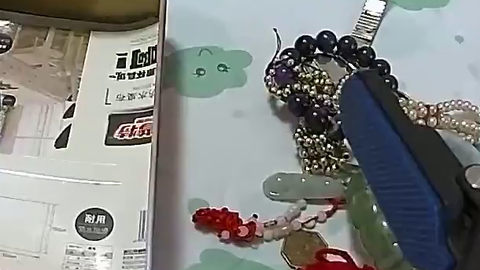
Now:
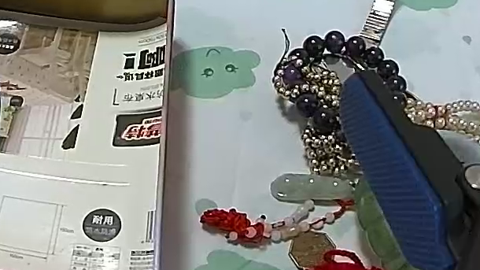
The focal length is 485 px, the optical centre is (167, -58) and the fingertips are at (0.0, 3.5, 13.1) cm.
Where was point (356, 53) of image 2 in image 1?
[348, 52]
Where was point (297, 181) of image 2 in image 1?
[289, 180]
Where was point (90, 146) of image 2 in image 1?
[82, 146]
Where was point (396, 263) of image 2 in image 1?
[388, 261]
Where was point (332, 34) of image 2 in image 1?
[324, 33]
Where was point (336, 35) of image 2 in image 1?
[328, 34]
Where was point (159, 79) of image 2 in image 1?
[151, 79]
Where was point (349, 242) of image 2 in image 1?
[342, 241]
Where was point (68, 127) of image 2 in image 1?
[60, 127]
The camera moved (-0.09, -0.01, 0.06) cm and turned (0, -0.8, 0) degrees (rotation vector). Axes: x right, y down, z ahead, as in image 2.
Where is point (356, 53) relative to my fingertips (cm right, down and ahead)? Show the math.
Match in image 1: (348, 52)
Lens distortion: too large to triangulate
Estimated depth: about 28.5 cm
Right of the camera: about 12.0 cm
Down from the camera: about 7.0 cm
Offset = (right, down, depth) - fingertips = (12.0, 7.0, 28.5) - (0.0, 3.5, 13.1) = (12.0, 3.5, 15.4) cm
Between the fingers? no
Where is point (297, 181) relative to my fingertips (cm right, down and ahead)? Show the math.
Match in image 1: (289, 180)
Lens distortion: too large to triangulate
Estimated depth: about 22.4 cm
Right of the camera: about 6.7 cm
Down from the camera: about 12.4 cm
Offset = (right, down, depth) - fingertips = (6.7, 12.4, 22.4) - (0.0, 3.5, 13.1) = (6.7, 8.9, 9.3) cm
Between the fingers? no
